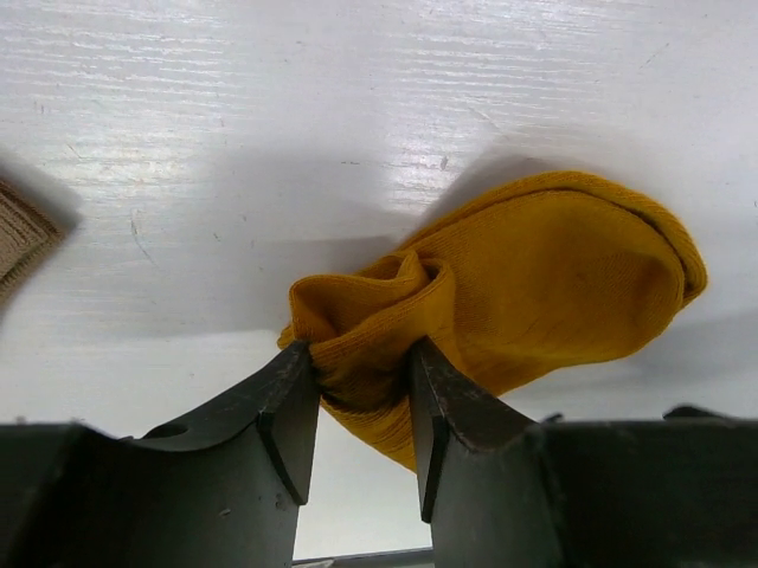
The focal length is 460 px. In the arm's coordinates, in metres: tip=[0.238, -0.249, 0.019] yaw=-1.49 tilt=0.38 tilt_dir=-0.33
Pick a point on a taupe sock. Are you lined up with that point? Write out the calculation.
Taupe sock: at (30, 236)
Where the gripper would land: (364, 341)
Error right in the picture ≈ -0.083 m
Error up in the picture ≈ 0.044 m
Picture right, in the arm's axes = (cos(yaw), sin(yaw)) = (cos(-1.49), sin(-1.49)) = (0.081, -0.997)
Picture up, in the arm's axes = (-sin(yaw), cos(yaw)) = (0.997, 0.081)
Move = error right × picture right + error up × picture up = -0.083 × (0.081, -0.997) + 0.044 × (0.997, 0.081) = (0.037, 0.086) m
Target = tip + move = (0.238, -0.249) + (0.037, 0.086) = (0.275, -0.163) m
Distance to move = √(0.037² + 0.086²) = 0.094 m
Lined up (within 0.02 m)? 0.094 ≥ 0.02, so no
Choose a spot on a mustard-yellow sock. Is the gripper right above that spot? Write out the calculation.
Mustard-yellow sock: at (561, 269)
Where the gripper would land: (364, 341)
Error right in the picture ≈ 0.064 m
Error up in the picture ≈ 0.020 m
Picture right, in the arm's axes = (cos(yaw), sin(yaw)) = (cos(-1.49), sin(-1.49)) = (0.081, -0.997)
Picture up, in the arm's axes = (-sin(yaw), cos(yaw)) = (0.997, 0.081)
Move = error right × picture right + error up × picture up = 0.064 × (0.081, -0.997) + 0.020 × (0.997, 0.081) = (0.025, -0.062) m
Target = tip + move = (0.238, -0.249) + (0.025, -0.062) = (0.263, -0.311) m
Distance to move = √(0.025² + (-0.062)²) = 0.067 m
Lined up (within 0.02 m)? 0.067 ≥ 0.02, so no
